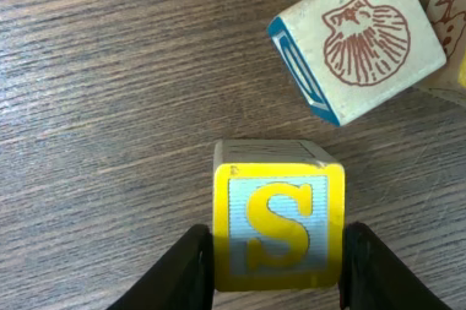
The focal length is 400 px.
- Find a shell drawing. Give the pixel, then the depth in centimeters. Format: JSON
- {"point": [356, 53], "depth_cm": 9.0}
